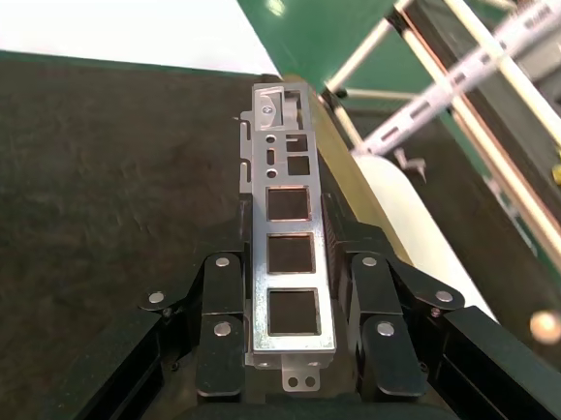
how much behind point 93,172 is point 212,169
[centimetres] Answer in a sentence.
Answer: Point 212,169 is more remote from the camera than point 93,172 by 5.8 cm.
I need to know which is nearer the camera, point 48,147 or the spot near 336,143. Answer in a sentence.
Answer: Measured from the camera, the closer of point 48,147 and the spot near 336,143 is point 48,147.
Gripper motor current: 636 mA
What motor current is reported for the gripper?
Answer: The reported gripper motor current is 636 mA.
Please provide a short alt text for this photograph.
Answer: A perforated silver bracket sits between two black robotic fingers above a dark surface.
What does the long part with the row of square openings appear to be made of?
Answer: Silvery sheet metal
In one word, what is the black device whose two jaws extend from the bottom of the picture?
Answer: Gripper
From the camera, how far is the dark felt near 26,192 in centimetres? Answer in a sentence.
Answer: The camera depth at the dark felt near 26,192 is 23.6 cm.
